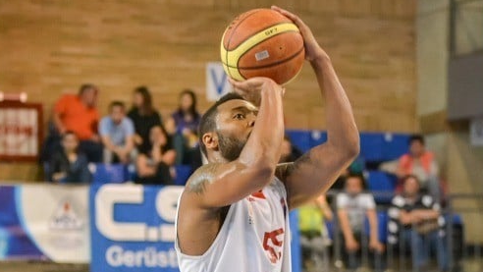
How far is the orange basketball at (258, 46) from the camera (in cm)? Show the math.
Edges: (220, 47), (305, 47)
Physical size ~ 28.4 cm
Apparent size = 305 - 220 = 85 px
Focal length ~ 1750 px
Depth = focal length * physical size / apparent size = 1750 * 28.4 / 85 = 584.7 cm
